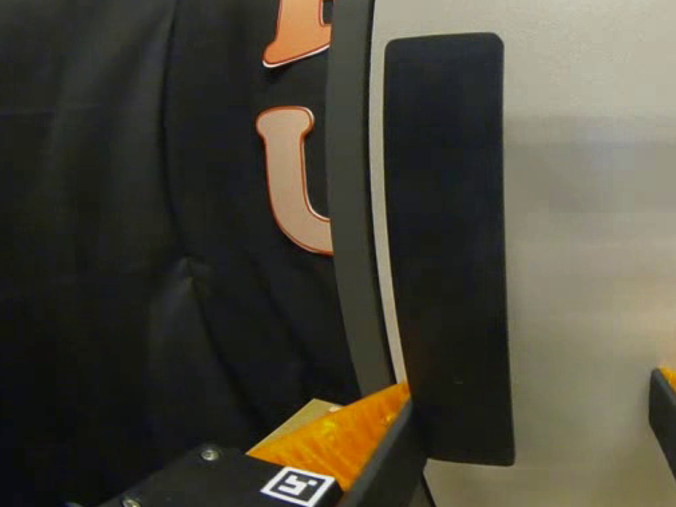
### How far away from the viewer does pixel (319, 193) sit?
The camera sees pixel (319, 193) at a depth of 686 millimeters.

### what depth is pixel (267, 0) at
Seen from the camera, pixel (267, 0) lies at a depth of 679 millimeters.

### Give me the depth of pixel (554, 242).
In this image, the depth of pixel (554, 242) is roughly 119 millimeters.

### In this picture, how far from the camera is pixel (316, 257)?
From the lens, pixel (316, 257) is about 714 millimeters away.

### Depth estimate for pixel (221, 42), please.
In this image, the depth of pixel (221, 42) is roughly 729 millimeters.

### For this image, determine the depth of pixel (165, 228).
The depth of pixel (165, 228) is 827 millimeters.

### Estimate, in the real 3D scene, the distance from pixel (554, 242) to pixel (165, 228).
The vector from pixel (554, 242) to pixel (165, 228) has a length of 822 millimeters.

